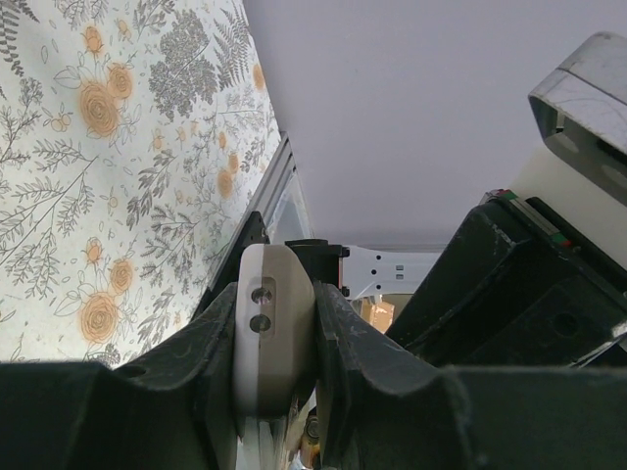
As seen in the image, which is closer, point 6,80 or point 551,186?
point 551,186

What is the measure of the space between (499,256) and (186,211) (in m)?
0.37

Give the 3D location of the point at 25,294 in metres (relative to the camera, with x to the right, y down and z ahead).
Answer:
(-0.194, 0.040, 0.271)

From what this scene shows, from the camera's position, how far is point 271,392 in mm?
97

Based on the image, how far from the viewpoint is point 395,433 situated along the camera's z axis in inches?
1.96

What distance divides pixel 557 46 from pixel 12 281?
69.9cm

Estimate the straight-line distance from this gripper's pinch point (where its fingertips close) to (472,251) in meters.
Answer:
0.07

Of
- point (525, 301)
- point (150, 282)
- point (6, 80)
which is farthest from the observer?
point (150, 282)

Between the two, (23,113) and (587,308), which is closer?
(587,308)

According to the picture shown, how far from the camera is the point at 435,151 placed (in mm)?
745

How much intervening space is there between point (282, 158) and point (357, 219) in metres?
0.22

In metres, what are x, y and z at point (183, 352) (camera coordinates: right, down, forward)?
(-0.026, 0.024, 0.084)

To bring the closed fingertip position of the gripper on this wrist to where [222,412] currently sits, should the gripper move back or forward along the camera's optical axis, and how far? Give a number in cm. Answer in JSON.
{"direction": "back", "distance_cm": 6.7}

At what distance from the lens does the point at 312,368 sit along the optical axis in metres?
0.11

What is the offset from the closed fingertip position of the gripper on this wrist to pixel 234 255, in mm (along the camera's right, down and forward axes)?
(-95, 7, 407)

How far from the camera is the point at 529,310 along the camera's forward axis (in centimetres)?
14.0

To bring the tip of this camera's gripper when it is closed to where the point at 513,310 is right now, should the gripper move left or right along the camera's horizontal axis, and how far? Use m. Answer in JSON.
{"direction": "right", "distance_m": 0.083}

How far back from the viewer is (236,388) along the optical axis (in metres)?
0.09

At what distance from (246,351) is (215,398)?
0.084ft

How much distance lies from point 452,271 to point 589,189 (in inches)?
2.05

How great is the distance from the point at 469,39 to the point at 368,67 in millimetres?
148

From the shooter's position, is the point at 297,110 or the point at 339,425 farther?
the point at 297,110

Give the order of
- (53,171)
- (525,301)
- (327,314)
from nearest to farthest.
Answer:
(327,314) < (525,301) < (53,171)

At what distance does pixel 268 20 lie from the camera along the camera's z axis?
64.7 centimetres

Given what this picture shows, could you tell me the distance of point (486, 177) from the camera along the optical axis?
76.0 centimetres

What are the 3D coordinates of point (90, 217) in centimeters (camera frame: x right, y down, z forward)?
(-17.9, -1.4, 32.8)

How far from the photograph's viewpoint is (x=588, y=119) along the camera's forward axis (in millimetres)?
114
